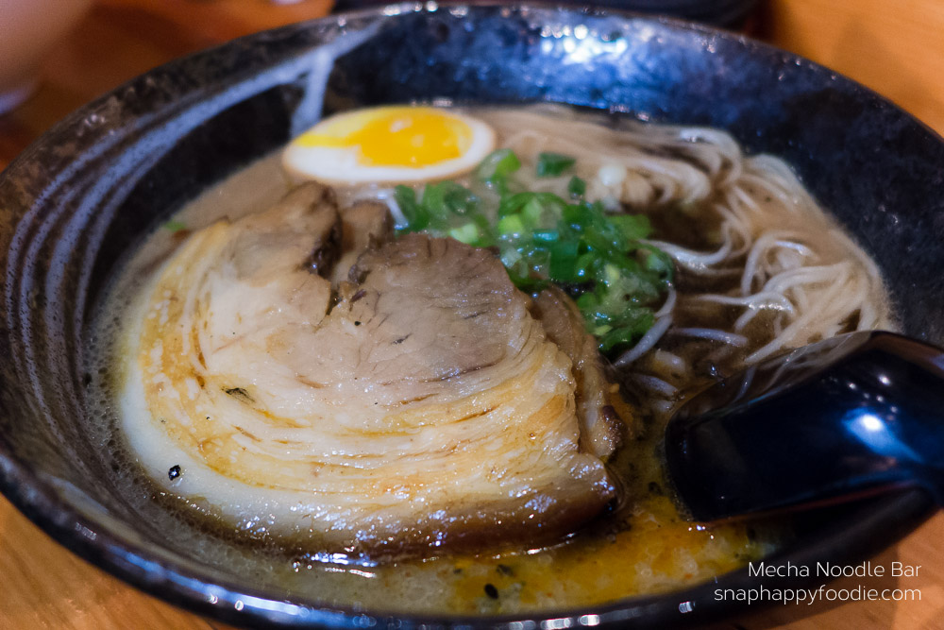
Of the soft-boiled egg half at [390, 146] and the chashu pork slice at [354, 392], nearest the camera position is the chashu pork slice.
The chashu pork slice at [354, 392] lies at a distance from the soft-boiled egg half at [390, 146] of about 9.0 cm.
